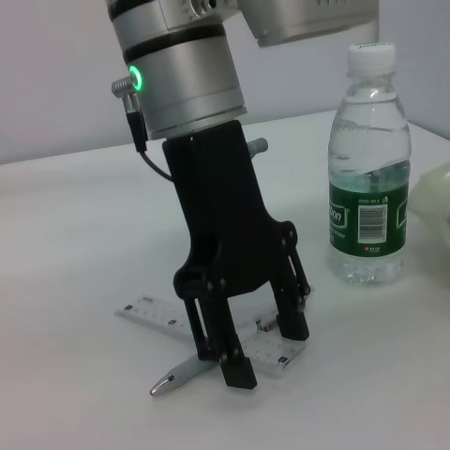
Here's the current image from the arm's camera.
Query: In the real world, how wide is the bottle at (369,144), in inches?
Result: 2.2 in, roughly.
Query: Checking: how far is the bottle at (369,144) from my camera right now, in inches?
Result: Approximately 15.4 in.
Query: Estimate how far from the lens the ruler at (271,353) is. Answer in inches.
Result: Roughly 14.7 in.
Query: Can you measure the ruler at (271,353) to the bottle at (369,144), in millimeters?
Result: Looks like 157 mm.
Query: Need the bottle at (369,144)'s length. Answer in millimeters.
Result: I make the bottle at (369,144) about 175 mm.
